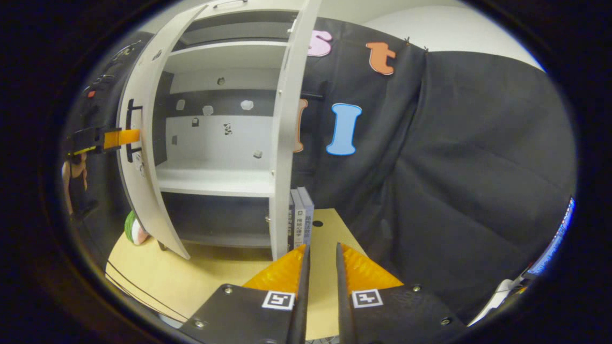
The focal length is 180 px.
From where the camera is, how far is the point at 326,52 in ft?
2.262

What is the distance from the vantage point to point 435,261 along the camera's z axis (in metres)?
0.575

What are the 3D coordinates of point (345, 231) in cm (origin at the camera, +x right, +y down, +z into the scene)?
(19.8, 34.3, 81.3)

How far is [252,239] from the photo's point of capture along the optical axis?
18.23 inches

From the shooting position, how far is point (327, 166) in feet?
3.127

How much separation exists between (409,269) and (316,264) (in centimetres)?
65.8

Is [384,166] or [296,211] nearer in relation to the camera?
[296,211]

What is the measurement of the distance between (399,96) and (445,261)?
1.045 m

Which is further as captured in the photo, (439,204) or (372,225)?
(372,225)

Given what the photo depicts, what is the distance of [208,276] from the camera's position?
1.247 feet

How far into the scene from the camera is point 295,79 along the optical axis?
0.133m

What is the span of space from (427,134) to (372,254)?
3.592 feet

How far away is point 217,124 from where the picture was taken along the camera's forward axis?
0.535 meters

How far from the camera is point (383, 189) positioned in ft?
3.560

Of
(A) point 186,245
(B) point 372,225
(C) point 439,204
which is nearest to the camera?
(A) point 186,245

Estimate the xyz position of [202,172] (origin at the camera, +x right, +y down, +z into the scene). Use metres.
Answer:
(-0.340, 0.000, 0.488)

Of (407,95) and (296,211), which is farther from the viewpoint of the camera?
(407,95)

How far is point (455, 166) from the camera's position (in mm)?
570

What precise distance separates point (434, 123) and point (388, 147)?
1.087ft

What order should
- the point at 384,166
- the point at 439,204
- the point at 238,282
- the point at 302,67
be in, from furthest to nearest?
the point at 384,166 → the point at 439,204 → the point at 238,282 → the point at 302,67

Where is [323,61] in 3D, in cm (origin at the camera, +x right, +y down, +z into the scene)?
(7.7, -64.7, 71.0)

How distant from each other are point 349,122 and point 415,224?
73.9 cm

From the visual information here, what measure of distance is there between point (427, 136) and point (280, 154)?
0.927 metres
